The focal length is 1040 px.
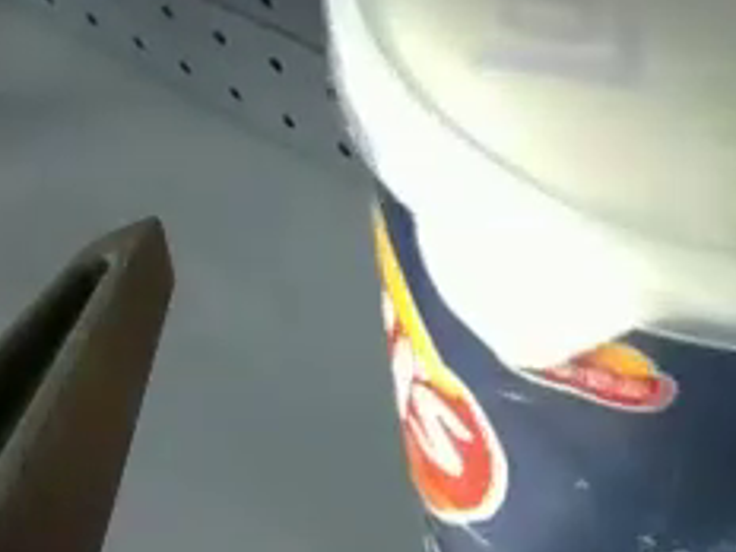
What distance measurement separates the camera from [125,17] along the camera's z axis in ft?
1.342

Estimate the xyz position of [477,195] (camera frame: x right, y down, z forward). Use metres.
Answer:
(0.007, -0.005, 0.068)

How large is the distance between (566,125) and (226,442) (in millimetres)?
248

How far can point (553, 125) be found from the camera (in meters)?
0.071

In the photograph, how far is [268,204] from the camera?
367 mm

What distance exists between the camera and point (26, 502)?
0.087 m

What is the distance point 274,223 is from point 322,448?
0.299 ft

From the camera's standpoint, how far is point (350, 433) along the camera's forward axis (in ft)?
0.998

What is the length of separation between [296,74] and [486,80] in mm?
296

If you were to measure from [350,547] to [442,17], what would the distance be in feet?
0.736

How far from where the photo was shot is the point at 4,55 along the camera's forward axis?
1.408 ft

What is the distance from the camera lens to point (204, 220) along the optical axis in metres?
0.364

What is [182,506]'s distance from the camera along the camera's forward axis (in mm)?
294

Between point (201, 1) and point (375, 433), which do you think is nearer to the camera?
point (375, 433)

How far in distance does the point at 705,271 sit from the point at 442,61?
0.97 inches

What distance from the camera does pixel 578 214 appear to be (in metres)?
0.066

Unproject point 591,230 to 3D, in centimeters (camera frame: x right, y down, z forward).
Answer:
(1.4, -0.3, 6.5)

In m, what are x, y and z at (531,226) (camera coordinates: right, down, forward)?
(0.011, -0.003, 0.066)
